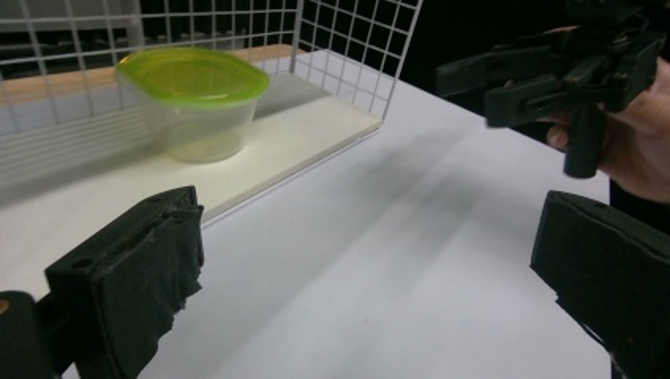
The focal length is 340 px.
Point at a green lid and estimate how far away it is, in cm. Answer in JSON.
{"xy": [185, 75], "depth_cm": 28.3}
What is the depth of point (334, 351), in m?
0.195
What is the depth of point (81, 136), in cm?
27.1
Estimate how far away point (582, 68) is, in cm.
20.8
